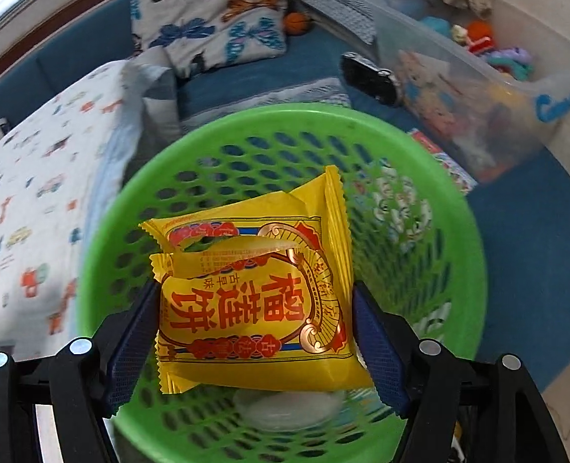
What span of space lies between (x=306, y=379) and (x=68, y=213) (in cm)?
26.2

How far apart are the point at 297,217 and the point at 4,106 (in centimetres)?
157.6

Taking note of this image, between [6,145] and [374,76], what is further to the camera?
[374,76]

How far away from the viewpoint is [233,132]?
245 millimetres

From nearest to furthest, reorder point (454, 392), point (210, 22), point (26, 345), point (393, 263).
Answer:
point (454, 392) → point (26, 345) → point (393, 263) → point (210, 22)

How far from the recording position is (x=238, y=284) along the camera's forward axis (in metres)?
0.105

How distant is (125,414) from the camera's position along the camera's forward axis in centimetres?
14.3

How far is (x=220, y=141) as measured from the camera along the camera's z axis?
247mm

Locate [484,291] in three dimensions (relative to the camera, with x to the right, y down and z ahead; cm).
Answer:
(11.0, 3.5, 14.1)

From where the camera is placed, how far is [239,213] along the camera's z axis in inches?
4.44

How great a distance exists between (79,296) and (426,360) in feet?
0.726

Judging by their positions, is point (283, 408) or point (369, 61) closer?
point (283, 408)

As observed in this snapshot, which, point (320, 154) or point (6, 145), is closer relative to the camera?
point (320, 154)

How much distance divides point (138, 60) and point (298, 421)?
111.6 centimetres

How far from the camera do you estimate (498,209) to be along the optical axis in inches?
18.01

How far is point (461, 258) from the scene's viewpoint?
0.158m

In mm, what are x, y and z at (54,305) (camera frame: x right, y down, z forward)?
(-182, 65, 193)

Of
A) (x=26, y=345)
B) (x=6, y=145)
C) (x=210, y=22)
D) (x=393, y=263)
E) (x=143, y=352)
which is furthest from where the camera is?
(x=210, y=22)

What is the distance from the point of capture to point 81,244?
8.61 inches

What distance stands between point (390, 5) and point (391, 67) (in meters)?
0.145

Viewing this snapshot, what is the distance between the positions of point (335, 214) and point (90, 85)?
515 mm

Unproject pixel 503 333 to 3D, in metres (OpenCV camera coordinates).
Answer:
(0.332, 0.161, 0.363)

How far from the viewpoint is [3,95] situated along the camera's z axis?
2.782 ft
